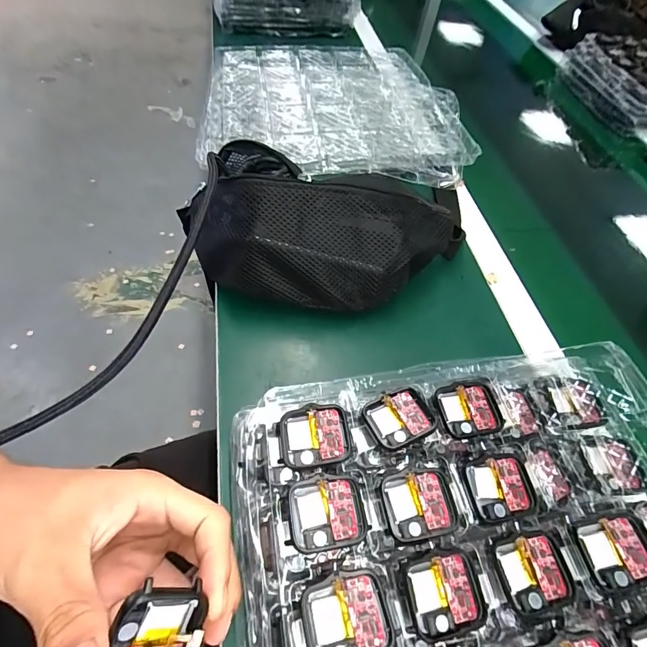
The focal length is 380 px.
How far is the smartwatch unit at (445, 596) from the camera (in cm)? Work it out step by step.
Edges: (430, 553), (449, 639)
Real size ~ 4.8 cm
Size in pixels = sqrt((449 - 430)**2 + (639 - 553)**2) = 88 px
Distance from the camera = focal length * real size / size in pixels = 380 * 4.8 / 88 = 20.7 cm
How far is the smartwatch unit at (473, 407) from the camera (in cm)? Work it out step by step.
Edges: (460, 382), (477, 435)
Real size ~ 3.9 cm
Size in pixels = sqrt((477 - 460)**2 + (435 - 382)**2) = 56 px
Distance from the camera = focal length * real size / size in pixels = 380 * 3.9 / 56 = 26.5 cm
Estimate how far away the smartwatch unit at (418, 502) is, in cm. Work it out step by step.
Edges: (410, 472), (426, 538)
Real size ~ 4.1 cm
Size in pixels = sqrt((426 - 410)**2 + (538 - 472)**2) = 68 px
Distance from the camera = focal length * real size / size in pixels = 380 * 4.1 / 68 = 22.9 cm
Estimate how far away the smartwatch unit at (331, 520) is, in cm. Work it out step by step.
Edges: (289, 518), (365, 519)
Real size ~ 4.4 cm
Size in pixels = sqrt((365 - 289)**2 + (519 - 518)**2) = 76 px
Distance from the camera = focal length * real size / size in pixels = 380 * 4.4 / 76 = 22.0 cm
